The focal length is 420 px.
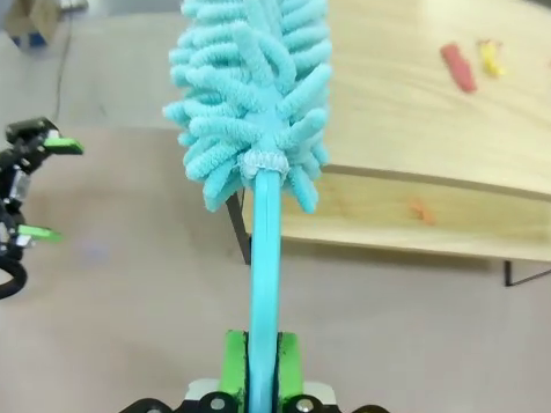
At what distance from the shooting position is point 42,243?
2.052 feet

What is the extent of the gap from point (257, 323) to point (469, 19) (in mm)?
272

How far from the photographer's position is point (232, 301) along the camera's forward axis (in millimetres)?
560

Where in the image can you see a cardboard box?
(31, 15)

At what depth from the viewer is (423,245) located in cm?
39.7

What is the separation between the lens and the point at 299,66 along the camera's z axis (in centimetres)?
16.1

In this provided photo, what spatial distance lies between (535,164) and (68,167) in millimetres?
674

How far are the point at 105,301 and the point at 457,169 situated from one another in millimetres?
522

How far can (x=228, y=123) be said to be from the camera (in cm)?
15.5

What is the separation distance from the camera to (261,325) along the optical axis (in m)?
0.15

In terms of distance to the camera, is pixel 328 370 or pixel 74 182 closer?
pixel 328 370

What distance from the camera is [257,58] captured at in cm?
15.4

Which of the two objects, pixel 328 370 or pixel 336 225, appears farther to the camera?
pixel 328 370

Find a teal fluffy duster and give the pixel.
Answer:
(256, 74)

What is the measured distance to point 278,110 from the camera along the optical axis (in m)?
0.16

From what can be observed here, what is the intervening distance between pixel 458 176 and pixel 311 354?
1.175 feet

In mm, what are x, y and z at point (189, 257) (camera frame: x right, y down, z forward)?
(-122, 72, 587)

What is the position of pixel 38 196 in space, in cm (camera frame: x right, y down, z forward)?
(-40.9, -2.3, 65.5)

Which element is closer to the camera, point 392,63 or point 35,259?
point 392,63

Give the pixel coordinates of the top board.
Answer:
(425, 96)
